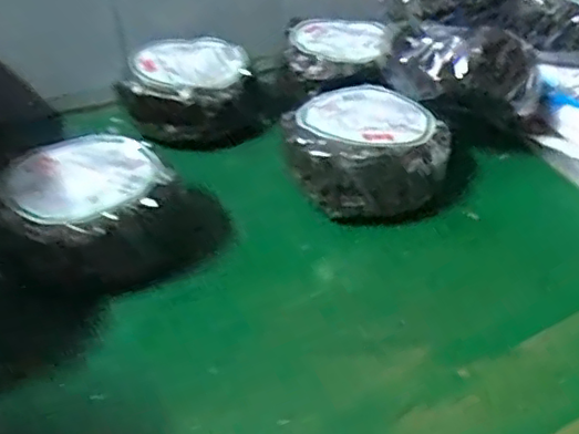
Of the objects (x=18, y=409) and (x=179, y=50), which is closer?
(x=18, y=409)

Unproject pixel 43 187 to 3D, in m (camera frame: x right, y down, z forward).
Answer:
(-0.240, -0.029, 0.667)

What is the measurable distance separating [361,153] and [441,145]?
0.11 metres

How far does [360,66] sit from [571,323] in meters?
0.42

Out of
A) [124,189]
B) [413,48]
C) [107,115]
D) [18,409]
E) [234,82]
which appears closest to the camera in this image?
[18,409]

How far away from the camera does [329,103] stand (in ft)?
2.61

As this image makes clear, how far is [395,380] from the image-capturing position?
0.58m

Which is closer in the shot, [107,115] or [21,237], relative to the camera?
[21,237]

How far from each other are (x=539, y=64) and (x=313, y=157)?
338 mm

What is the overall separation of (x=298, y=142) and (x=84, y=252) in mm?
259

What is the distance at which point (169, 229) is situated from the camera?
665mm

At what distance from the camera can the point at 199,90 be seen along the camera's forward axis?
0.84m

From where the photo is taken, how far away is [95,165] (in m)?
0.70

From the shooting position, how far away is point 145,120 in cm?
84.7

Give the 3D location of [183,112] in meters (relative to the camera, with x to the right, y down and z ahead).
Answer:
(-0.132, -0.130, 0.852)

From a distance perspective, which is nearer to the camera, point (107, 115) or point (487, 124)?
point (487, 124)

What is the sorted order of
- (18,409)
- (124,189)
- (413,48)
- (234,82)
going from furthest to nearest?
1. (234,82)
2. (413,48)
3. (124,189)
4. (18,409)

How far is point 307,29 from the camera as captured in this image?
0.95 meters

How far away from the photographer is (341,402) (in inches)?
22.90

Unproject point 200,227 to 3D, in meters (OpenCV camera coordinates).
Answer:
(-0.089, 0.011, 0.685)

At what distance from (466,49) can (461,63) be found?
0.02 meters

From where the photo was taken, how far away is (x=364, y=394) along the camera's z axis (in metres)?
0.58

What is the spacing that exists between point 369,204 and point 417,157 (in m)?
0.07
